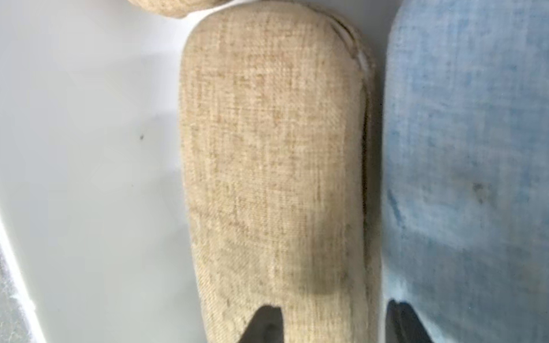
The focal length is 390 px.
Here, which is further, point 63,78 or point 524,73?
point 63,78

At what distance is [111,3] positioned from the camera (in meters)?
0.14

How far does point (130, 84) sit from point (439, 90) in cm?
11.1

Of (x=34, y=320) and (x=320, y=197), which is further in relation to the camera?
(x=34, y=320)

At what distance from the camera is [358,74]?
0.09 meters

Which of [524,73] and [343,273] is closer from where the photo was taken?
[524,73]

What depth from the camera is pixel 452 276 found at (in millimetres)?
88

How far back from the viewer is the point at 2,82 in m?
0.12

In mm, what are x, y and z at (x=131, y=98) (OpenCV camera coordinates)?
(-50, -26, 147)

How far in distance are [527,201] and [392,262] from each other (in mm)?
38

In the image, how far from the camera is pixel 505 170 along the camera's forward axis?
0.231 ft

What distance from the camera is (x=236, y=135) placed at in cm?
10.3

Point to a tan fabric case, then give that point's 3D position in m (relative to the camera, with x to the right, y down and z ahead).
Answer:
(276, 147), at (0.001, -0.006, 0.099)

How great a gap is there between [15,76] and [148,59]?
0.129ft

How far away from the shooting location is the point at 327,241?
10.3cm

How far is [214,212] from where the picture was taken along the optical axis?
11.8 cm

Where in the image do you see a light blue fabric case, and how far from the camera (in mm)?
[540, 147], 65 mm

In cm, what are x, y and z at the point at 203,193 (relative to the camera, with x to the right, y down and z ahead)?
(-1.9, 0.5, 11.9)

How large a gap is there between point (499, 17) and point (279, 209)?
6.7 cm
